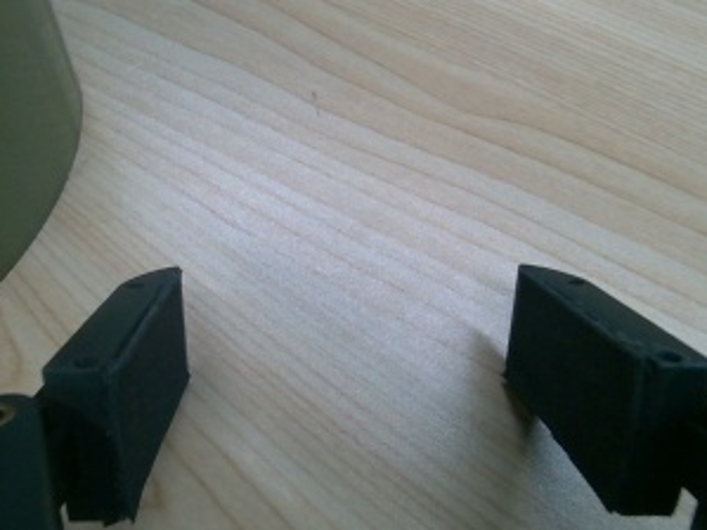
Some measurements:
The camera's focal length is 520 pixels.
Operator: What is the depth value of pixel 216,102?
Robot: 14.1 cm from the camera.
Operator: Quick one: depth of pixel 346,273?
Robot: 11.7 cm or so.
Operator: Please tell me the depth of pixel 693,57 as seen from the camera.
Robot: The depth is 16.4 cm.
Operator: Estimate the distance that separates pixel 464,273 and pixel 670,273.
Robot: About 4.7 cm, straight-line.
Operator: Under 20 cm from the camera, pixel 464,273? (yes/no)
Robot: Yes.
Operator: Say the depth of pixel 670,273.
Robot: Roughly 12.4 cm.
